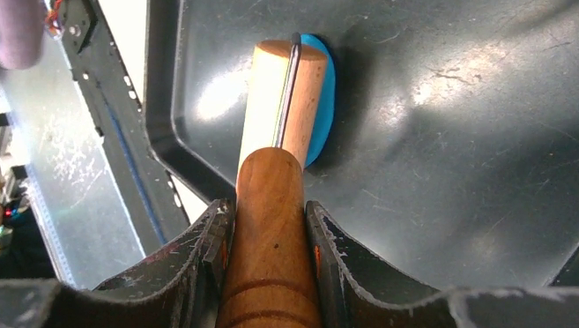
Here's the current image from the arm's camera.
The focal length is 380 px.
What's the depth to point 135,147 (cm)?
Roughly 43 cm

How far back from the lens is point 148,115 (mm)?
Roughly 349 mm

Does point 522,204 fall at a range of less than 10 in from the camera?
Yes

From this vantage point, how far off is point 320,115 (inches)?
Roughly 9 in

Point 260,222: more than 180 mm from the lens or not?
No

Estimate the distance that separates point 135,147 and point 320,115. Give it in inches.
Roughly 11 in

